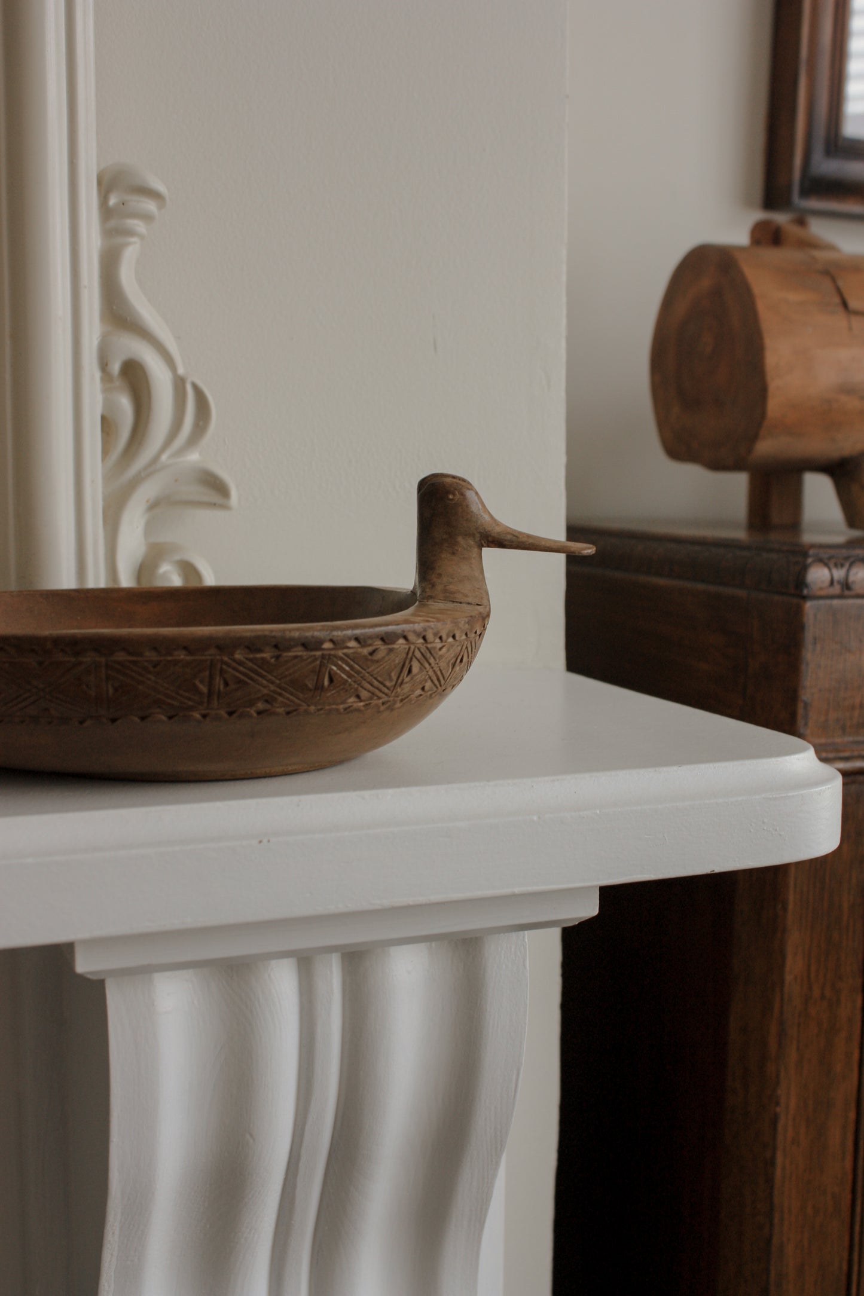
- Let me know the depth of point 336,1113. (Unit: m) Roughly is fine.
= 0.85
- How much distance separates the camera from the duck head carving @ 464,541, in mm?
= 824
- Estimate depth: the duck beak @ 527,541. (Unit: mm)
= 830
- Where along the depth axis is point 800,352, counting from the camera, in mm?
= 1203
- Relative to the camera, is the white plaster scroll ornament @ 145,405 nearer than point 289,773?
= No.
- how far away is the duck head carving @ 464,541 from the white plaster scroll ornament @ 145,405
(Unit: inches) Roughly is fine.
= 10
